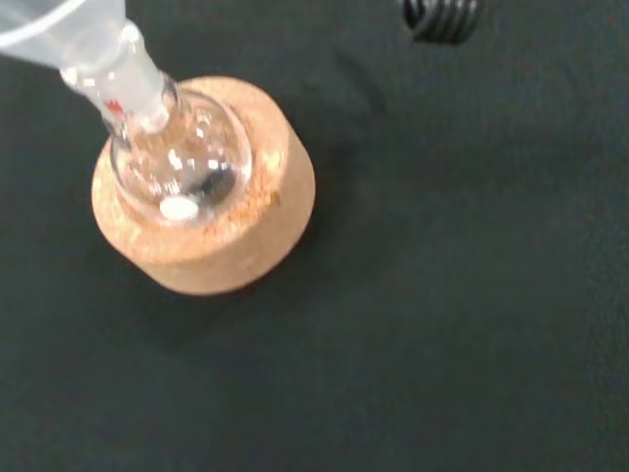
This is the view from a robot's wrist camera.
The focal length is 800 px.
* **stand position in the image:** x=223, y=236
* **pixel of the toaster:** Not in frame.
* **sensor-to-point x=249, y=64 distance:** 13.9 inches.
